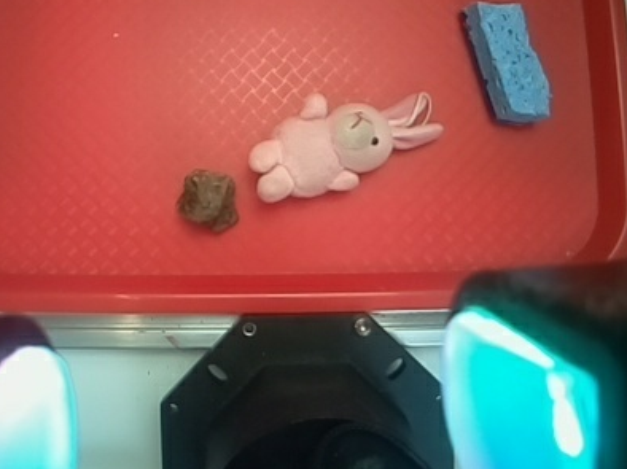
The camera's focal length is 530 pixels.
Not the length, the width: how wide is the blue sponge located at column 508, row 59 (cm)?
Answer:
3 centimetres
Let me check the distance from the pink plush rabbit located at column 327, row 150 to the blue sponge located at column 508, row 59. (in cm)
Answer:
11 centimetres
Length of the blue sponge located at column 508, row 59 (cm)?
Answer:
7 centimetres
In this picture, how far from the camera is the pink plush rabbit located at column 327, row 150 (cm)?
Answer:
27 centimetres
